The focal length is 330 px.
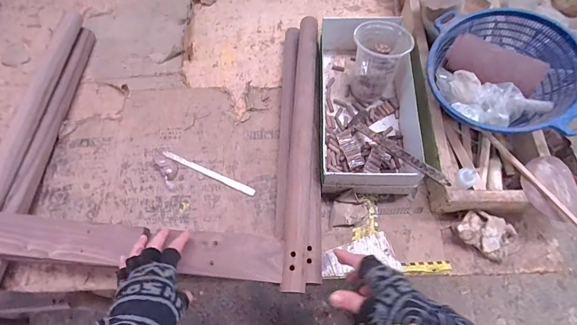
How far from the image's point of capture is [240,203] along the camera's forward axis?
25.62 inches

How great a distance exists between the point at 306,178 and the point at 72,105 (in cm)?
56.7

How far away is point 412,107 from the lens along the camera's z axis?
2.029 feet

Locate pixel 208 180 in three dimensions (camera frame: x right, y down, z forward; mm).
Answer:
(-164, 36, 664)

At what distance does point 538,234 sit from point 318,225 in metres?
0.423

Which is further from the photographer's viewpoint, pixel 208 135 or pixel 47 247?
pixel 208 135

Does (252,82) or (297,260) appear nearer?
(297,260)

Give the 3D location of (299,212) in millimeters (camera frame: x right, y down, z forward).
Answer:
(19, 83, 544)

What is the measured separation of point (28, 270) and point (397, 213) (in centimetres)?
70.7

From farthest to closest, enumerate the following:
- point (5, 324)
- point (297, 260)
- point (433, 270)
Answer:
point (5, 324) → point (433, 270) → point (297, 260)

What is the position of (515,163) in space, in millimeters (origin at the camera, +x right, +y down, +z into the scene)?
(410, 2, 589)

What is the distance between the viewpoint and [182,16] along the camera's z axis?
0.812 meters

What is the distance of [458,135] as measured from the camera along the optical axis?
659 millimetres

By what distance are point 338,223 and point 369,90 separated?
0.287 m

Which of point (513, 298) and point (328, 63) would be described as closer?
point (328, 63)

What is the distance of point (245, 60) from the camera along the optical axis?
0.778 meters

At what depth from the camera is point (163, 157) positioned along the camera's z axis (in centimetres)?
67.4

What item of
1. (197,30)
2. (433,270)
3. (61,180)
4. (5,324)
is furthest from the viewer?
(5,324)

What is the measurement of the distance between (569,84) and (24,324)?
6.141 feet

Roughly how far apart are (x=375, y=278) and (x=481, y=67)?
44.6 centimetres

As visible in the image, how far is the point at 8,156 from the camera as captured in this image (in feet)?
1.986

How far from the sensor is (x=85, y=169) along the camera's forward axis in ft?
2.223

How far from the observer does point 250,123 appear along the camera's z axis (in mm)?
714
